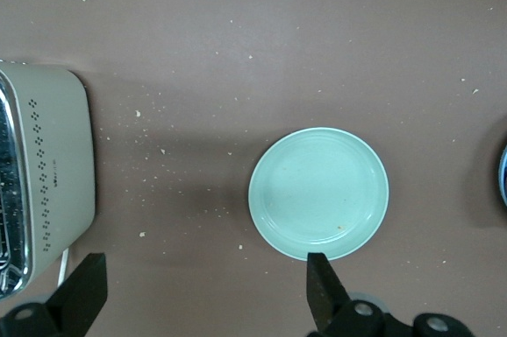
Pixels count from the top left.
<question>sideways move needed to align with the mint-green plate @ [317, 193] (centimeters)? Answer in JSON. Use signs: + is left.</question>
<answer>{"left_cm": -14.0}</answer>
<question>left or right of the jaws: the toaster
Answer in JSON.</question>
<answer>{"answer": "left"}</answer>
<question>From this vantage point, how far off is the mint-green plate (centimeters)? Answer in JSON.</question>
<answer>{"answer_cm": 50.0}</answer>
